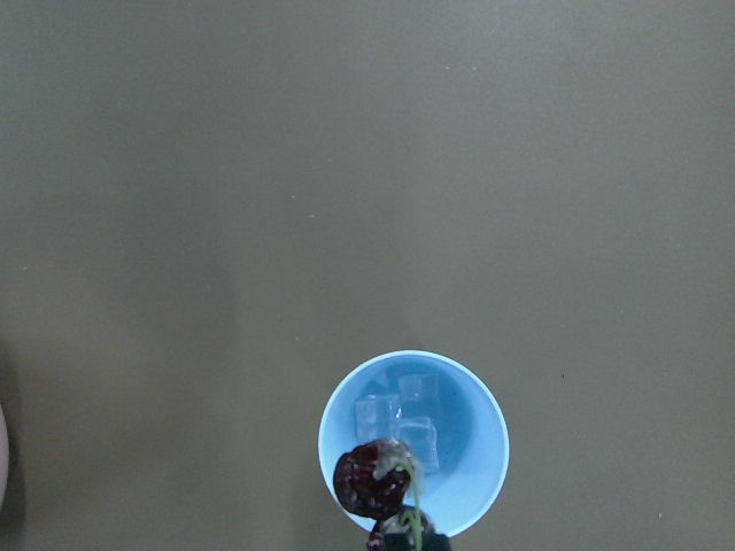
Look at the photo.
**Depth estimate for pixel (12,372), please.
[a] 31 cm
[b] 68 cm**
[a] 31 cm

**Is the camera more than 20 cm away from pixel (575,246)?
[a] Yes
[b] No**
[a] Yes

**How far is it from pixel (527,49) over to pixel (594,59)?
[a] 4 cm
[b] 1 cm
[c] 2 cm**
[a] 4 cm

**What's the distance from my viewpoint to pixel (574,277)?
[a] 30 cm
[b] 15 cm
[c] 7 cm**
[a] 30 cm

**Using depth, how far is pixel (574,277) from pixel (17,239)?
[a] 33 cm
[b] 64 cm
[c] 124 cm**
[a] 33 cm

